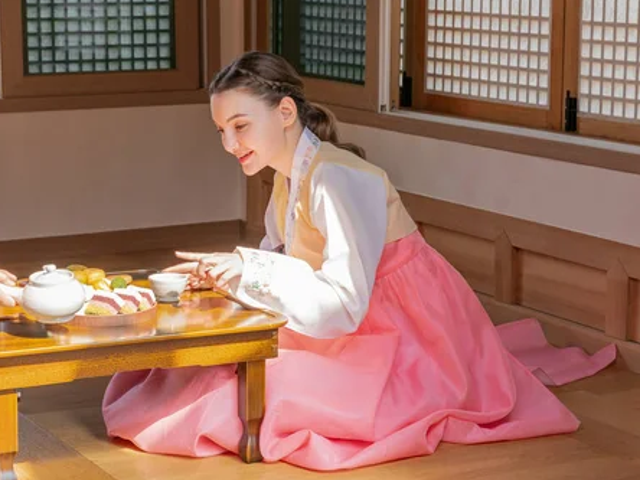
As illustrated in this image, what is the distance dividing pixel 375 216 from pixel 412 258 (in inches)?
12.4

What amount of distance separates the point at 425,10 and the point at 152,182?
5.87ft

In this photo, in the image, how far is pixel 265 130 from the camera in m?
4.93

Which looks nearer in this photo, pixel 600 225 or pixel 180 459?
pixel 180 459

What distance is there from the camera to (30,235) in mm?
8264

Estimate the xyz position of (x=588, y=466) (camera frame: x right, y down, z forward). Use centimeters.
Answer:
(66, 55, 478)

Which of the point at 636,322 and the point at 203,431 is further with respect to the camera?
the point at 636,322

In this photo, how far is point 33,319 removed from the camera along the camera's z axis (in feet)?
14.8

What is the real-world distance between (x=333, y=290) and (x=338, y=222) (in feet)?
0.56

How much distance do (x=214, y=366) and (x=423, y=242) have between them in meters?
0.73

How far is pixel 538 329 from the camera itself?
6.29 meters

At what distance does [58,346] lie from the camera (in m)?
4.25

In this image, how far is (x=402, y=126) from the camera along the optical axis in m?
7.18

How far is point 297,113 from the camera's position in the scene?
16.5 ft

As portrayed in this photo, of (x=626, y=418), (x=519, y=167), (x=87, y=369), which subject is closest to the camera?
(x=87, y=369)

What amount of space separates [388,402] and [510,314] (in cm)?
176

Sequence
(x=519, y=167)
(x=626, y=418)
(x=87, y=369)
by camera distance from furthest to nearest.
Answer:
(x=519, y=167) → (x=626, y=418) → (x=87, y=369)

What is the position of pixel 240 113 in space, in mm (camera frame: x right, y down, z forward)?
(-200, -317, 4901)

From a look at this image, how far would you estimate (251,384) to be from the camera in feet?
15.4

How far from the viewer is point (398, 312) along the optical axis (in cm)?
508

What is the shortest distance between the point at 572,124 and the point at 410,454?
190 cm

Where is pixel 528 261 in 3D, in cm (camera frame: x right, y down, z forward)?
(70, 7, 655)

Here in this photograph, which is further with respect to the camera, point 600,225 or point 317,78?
point 317,78
